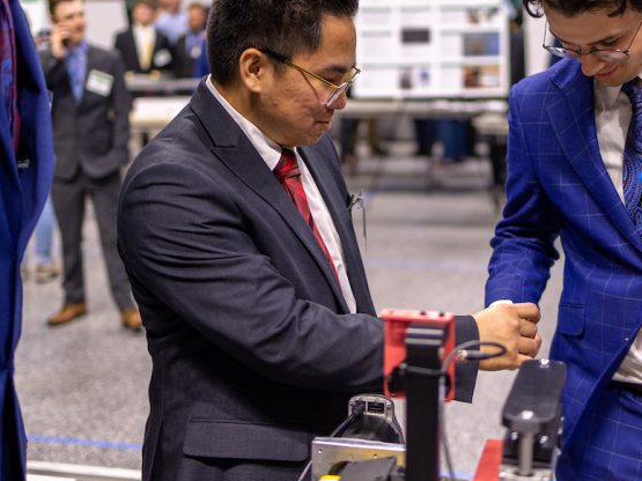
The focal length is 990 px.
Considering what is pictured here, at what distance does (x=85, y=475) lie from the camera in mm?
2772

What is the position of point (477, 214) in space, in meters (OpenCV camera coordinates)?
(1.22, -0.20, 7.67)

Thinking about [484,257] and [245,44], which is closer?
[245,44]

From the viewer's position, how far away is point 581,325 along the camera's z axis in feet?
4.92

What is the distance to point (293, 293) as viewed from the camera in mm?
1393

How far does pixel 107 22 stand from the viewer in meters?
11.5

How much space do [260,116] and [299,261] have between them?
24 centimetres

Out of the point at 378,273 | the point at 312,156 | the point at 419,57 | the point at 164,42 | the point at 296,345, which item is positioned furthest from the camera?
the point at 164,42

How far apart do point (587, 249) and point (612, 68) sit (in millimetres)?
286

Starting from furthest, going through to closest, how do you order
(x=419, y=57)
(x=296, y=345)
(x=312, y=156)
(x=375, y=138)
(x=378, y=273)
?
(x=375, y=138)
(x=419, y=57)
(x=378, y=273)
(x=312, y=156)
(x=296, y=345)

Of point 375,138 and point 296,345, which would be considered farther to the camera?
point 375,138

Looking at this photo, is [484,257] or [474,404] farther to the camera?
[484,257]

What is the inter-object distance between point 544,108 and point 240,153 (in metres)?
0.48

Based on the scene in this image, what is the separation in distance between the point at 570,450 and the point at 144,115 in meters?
5.47

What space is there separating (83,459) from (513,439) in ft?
8.89

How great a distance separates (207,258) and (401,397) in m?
0.42

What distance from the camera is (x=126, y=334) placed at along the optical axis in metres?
4.94

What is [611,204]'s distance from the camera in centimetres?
145

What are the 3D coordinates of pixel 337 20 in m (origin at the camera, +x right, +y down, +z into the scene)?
(0.03, -0.34, 1.53)

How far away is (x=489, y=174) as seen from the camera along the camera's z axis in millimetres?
9551

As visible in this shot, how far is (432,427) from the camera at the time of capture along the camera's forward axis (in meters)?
0.94

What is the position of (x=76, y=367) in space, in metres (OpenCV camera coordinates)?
(-1.07, 0.56, 4.45)

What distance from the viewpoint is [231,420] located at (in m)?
1.45
